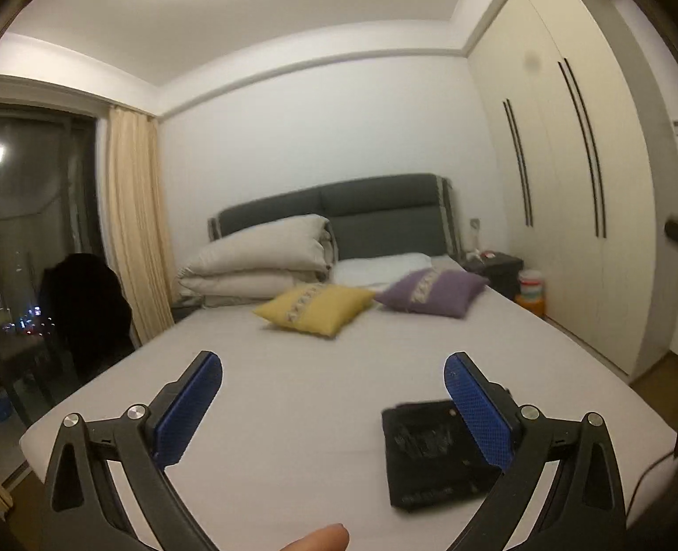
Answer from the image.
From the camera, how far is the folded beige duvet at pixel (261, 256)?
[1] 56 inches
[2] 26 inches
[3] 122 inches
1
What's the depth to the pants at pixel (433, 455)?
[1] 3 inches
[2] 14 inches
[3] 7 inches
2
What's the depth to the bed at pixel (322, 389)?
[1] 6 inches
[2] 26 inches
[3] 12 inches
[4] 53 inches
2
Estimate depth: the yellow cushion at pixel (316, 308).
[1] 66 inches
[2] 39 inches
2
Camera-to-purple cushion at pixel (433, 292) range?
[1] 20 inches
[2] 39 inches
2
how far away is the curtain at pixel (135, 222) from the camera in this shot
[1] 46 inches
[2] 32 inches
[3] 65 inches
3
